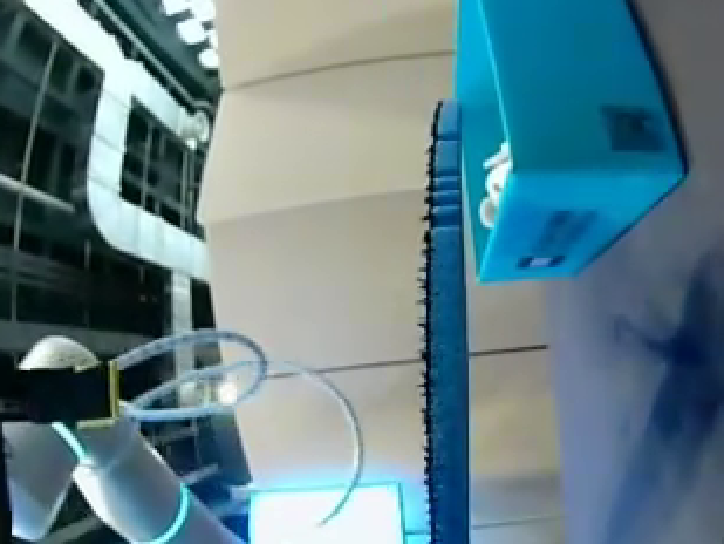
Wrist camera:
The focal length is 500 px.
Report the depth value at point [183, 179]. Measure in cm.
about 684.8 cm
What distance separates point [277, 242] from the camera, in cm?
about 196.9 cm
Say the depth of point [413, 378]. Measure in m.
about 1.941 m
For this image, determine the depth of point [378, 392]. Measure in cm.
about 196.4 cm
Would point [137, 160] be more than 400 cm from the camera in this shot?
yes
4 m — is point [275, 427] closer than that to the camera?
yes
